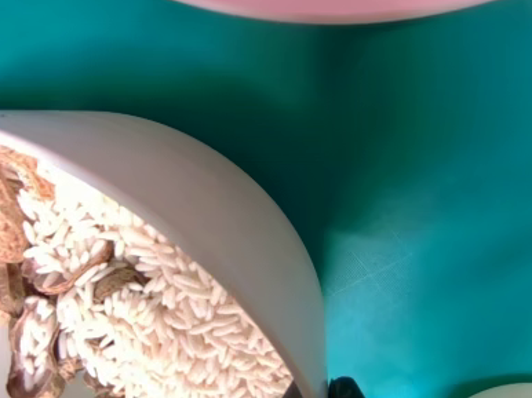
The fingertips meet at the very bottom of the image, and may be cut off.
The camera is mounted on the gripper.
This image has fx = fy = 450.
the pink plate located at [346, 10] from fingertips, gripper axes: Right by 0.4 cm, up by 7.3 cm, forward by 1.2 cm.
